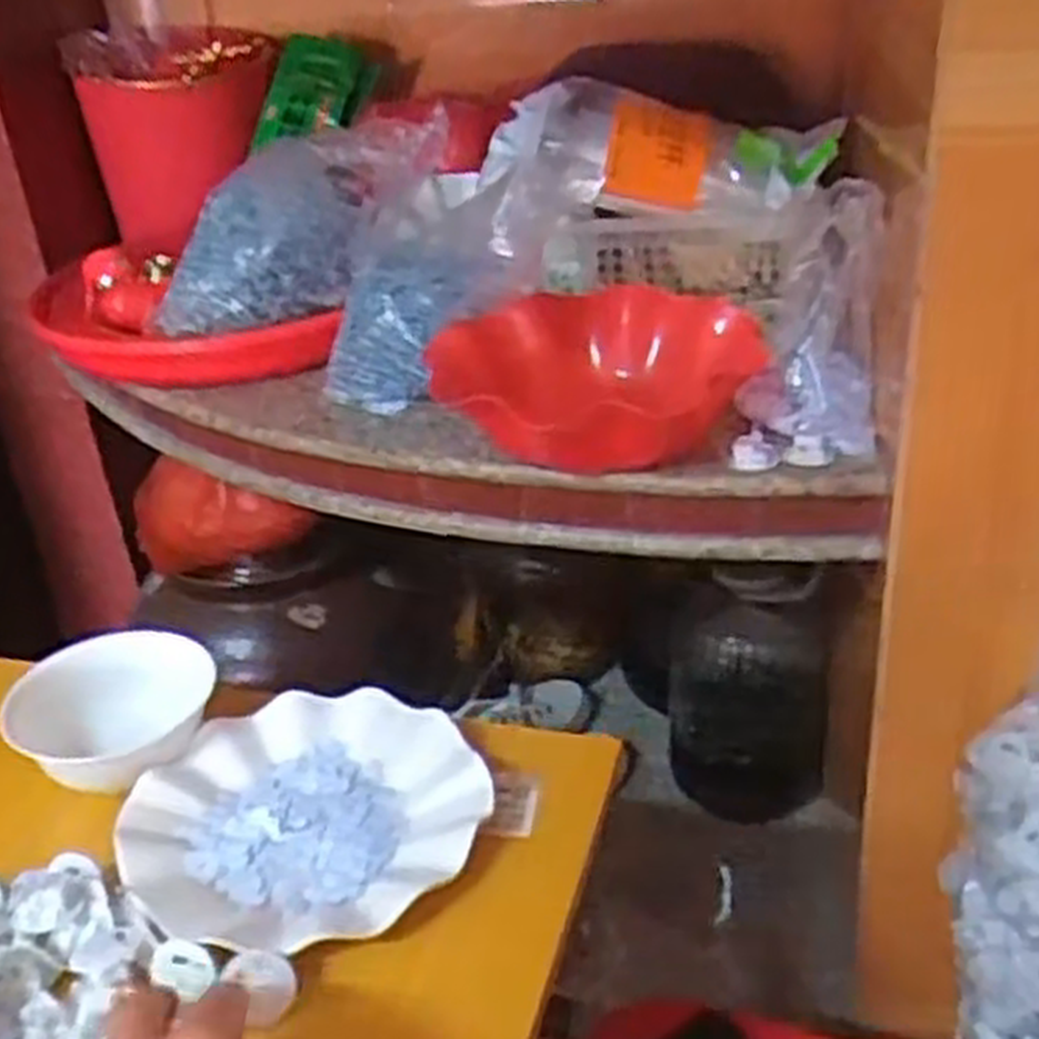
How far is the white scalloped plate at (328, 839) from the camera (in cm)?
61.8
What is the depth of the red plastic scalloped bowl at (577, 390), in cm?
80.7
